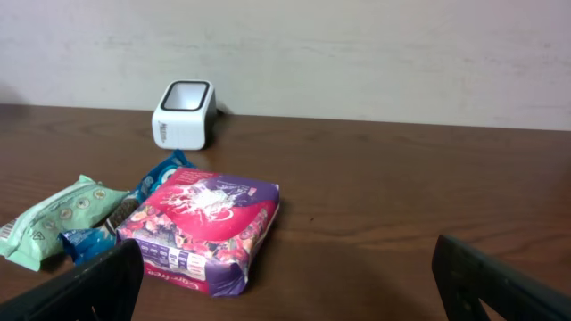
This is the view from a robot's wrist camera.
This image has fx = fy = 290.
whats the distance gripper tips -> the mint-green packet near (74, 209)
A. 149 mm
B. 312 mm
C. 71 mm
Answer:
B. 312 mm
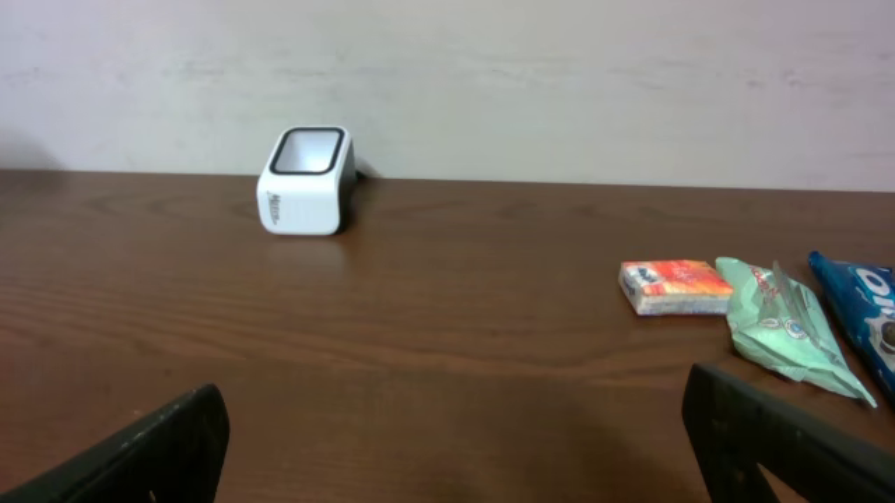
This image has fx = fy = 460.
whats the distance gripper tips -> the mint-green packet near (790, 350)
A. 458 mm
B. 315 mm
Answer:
B. 315 mm
